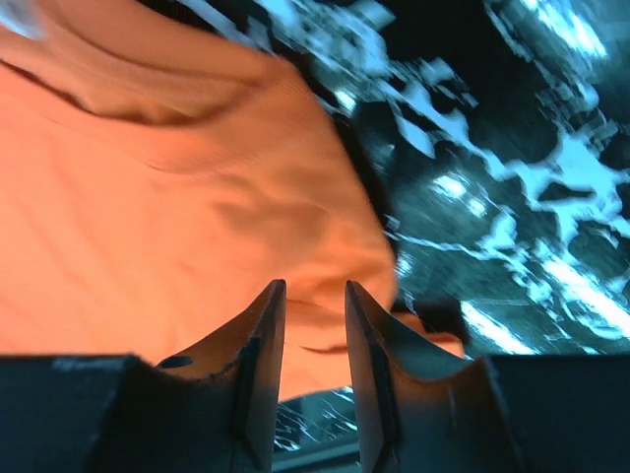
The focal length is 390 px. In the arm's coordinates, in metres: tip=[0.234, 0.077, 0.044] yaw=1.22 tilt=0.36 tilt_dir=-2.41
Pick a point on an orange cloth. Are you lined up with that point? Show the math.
Orange cloth: pixel (178, 176)
Where the gripper would land: (334, 247)
Error right in the image ≈ -0.071 m
Error up in the image ≈ 0.024 m
Image right, in the arm's axes = (cos(yaw), sin(yaw)) = (cos(1.22), sin(1.22)) = (0.344, 0.939)
Image up, in the arm's axes = (-sin(yaw), cos(yaw)) = (-0.939, 0.344)
Move = error right · image right + error up · image up = -0.071 · (0.344, 0.939) + 0.024 · (-0.939, 0.344) = (-0.047, -0.058) m
New position = tip + move = (0.234, 0.077) + (-0.047, -0.058) = (0.187, 0.019) m
Length of the move = √((-0.047)² + (-0.058)²) = 0.075 m
Lined up (within 0.02 m)? 0.075 ≥ 0.02, so no
